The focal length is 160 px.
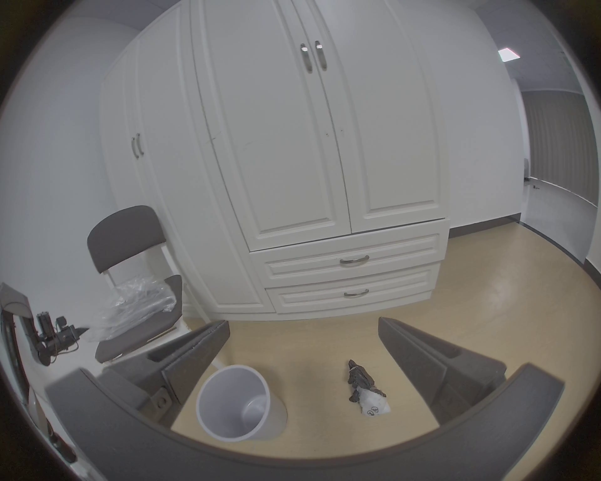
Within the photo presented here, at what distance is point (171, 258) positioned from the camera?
2.076 feet

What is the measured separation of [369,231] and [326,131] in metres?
0.361

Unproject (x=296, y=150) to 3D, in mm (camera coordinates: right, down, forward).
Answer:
(-11, -280, 464)

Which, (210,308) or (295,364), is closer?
(295,364)

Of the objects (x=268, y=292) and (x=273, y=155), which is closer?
(x=273, y=155)

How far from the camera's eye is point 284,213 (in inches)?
21.91

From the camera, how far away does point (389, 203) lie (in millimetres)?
505

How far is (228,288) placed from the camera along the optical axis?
0.748m

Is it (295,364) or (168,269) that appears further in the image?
(168,269)

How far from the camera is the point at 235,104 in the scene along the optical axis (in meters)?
0.406

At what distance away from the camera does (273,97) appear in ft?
1.293

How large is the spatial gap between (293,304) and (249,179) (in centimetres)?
57.7

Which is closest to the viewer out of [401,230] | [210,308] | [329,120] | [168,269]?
[329,120]

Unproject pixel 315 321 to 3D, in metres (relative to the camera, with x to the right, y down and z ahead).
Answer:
(0.079, 0.409, 0.783)

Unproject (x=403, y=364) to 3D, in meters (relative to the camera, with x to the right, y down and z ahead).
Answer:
(0.053, 0.063, 0.062)

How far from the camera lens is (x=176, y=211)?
59.1cm

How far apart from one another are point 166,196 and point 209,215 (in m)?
0.241

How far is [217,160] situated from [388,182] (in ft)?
1.917

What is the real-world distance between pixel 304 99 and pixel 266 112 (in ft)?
0.397

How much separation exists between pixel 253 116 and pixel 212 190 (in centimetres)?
29.5

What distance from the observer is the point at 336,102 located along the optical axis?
0.388 meters

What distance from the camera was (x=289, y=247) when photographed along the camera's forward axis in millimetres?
601

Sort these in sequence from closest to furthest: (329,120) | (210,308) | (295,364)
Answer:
(329,120) → (295,364) → (210,308)
